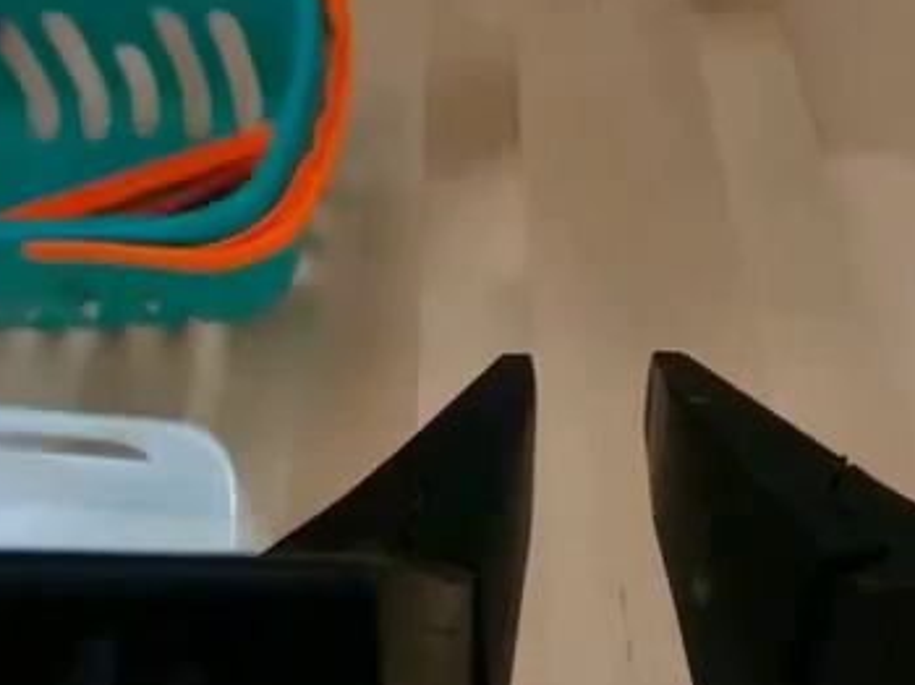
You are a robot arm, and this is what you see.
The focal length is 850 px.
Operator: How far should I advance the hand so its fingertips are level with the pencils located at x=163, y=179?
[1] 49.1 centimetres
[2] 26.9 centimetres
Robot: 2
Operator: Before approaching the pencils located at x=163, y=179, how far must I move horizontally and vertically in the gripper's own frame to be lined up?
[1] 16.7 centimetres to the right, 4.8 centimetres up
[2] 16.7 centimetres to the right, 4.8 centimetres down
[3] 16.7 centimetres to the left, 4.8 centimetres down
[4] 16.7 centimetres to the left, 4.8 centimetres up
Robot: 3
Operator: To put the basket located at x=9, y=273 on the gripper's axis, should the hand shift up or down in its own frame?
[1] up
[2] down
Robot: 2
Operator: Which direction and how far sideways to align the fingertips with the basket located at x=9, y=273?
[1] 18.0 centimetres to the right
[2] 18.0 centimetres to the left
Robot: 2
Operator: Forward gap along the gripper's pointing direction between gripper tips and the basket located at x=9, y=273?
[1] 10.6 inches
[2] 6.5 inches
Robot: 2
